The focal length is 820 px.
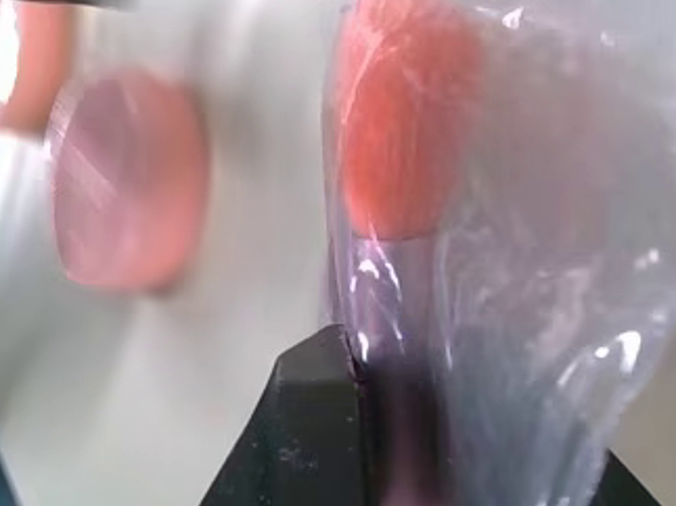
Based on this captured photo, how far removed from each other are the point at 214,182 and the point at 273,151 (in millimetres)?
23

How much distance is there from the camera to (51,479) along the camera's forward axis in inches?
9.94

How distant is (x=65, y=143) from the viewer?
0.215 meters

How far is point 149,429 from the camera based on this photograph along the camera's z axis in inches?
8.17

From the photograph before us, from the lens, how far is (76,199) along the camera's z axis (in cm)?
20.9

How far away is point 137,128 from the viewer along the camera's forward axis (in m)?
0.191

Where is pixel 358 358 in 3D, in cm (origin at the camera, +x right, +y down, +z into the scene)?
(0.2, 1.1, 8.8)

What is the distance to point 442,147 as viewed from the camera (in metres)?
0.082

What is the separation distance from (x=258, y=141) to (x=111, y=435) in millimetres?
97

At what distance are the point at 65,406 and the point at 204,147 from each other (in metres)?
0.104

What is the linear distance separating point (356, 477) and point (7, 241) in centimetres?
26.0

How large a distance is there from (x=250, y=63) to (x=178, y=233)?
4.1 cm

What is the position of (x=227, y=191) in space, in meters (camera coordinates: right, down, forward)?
(-0.025, -0.014, 0.188)

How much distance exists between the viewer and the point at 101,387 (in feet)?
0.753

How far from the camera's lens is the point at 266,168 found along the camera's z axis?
0.581ft

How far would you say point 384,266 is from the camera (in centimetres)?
8.5

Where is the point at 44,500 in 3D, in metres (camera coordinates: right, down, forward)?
(-0.093, 0.078, 0.255)
